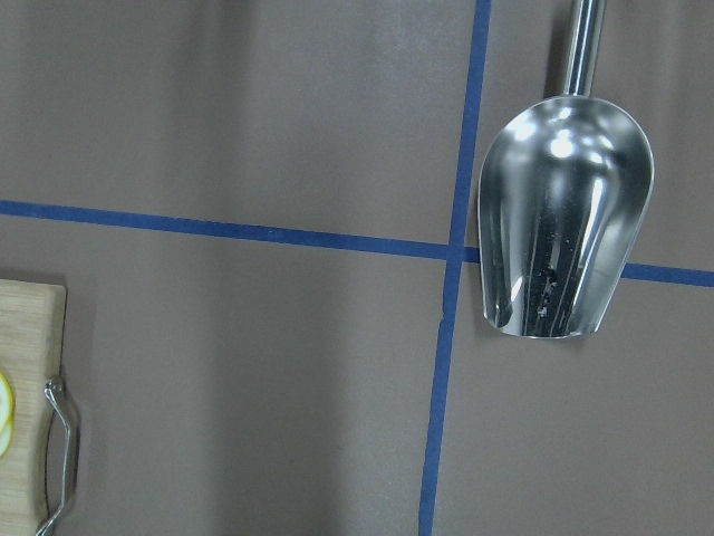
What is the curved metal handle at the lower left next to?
It is next to the side of the pale board.
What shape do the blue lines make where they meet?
A cross
From this vantage point, how far off is the spot at pixel (x=340, y=237), in millimetres? No need to be exact. Write numbers in words.
Three hundred forty-one millimetres.
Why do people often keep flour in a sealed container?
A sealed container keeps out moisture and insects.
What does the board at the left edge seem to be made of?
It seems to be made of light-coloured wood.
Tell me by how much the spot at pixel (x=8, y=230) is farther from the camera than the metal scoop @ (x=563, y=212). (in millimetres) No need to be exact. Write numbers in words.
Sixty millimetres.
In three-dimensional space, how far apart are the spot at pixel (x=601, y=328) and the spot at pixel (x=546, y=457), in millimetres? No need to be exact. Write numbers in words.
Ninety-one millimetres.
What's the depth to the spot at pixel (x=272, y=132), in millimetres? No need to be exact. Write numbers in words.
Three hundred forty-one millimetres.
